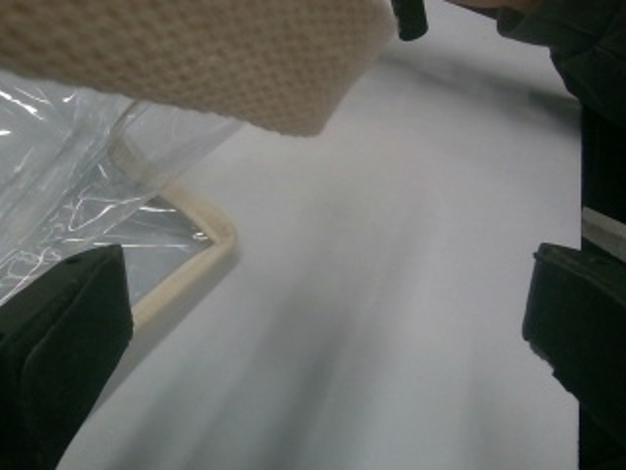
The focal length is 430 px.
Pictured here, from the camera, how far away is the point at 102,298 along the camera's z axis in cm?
7.4

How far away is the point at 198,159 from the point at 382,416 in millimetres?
142

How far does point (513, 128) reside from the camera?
0.334 m

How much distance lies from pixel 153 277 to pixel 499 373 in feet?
0.453

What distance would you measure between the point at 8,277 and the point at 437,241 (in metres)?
0.183

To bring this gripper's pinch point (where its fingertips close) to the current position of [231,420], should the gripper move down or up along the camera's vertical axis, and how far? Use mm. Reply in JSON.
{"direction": "down", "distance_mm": 49}

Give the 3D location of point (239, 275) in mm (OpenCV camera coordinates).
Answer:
(-29, 16, 168)

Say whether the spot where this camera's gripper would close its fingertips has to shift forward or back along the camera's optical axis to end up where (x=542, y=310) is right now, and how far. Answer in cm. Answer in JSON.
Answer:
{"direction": "back", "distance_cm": 2.6}

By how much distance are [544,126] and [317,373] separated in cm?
30.5

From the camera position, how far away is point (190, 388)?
0.131m

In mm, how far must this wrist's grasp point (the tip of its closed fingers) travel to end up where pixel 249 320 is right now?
53

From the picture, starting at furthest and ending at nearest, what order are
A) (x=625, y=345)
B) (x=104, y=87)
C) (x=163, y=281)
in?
(x=163, y=281) → (x=625, y=345) → (x=104, y=87)

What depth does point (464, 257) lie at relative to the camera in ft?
0.700

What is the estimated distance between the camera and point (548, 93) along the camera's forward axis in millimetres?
409

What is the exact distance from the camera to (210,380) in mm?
135

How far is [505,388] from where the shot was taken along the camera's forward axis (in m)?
0.166

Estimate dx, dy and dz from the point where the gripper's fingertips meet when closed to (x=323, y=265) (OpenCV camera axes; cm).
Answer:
(0.3, 0.5, 7.0)

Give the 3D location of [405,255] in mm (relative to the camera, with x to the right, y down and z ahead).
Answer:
(43, 10, 202)

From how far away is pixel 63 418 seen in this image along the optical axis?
63mm

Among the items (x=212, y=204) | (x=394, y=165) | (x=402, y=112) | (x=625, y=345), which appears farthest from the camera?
(x=402, y=112)

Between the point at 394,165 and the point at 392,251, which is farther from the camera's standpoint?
the point at 394,165

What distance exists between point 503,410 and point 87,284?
15.1 cm

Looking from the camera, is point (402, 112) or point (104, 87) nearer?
point (104, 87)

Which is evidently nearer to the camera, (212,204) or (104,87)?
(104,87)

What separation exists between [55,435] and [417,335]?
0.137 m

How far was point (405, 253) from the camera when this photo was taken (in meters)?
0.203

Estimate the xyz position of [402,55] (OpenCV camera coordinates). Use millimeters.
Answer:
(77, -157, 378)
